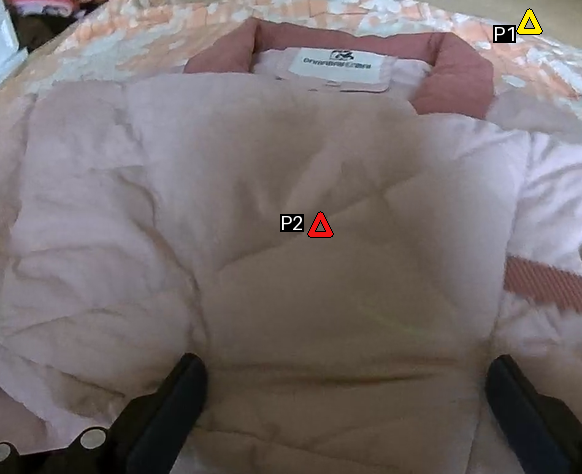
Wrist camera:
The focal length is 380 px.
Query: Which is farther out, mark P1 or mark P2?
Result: Mark P1.
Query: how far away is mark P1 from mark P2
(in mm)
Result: 607 millimetres.
